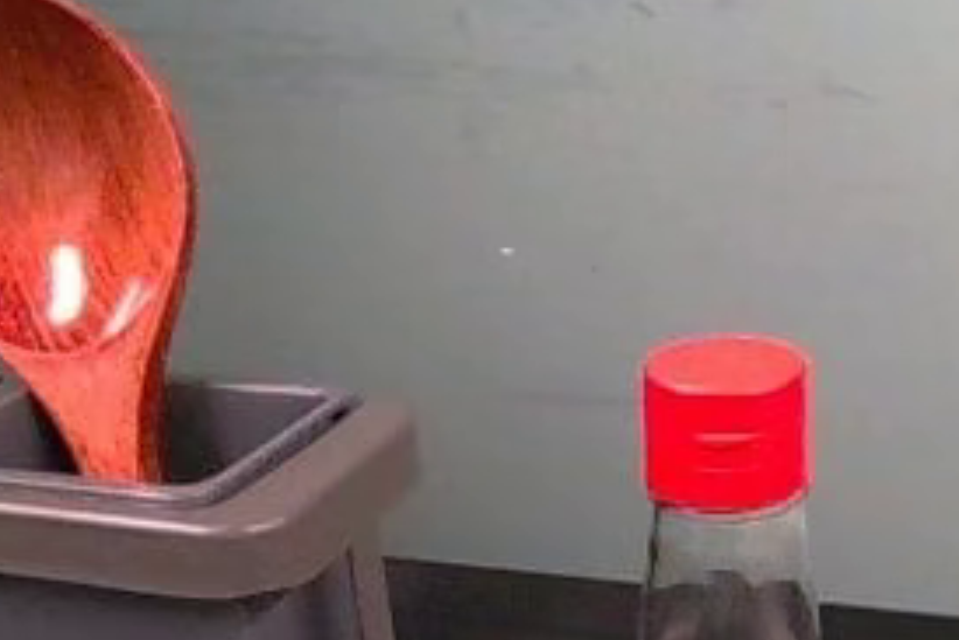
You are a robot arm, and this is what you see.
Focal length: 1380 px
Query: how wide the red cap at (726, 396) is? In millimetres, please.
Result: 29
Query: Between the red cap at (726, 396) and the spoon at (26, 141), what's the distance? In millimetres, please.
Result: 141
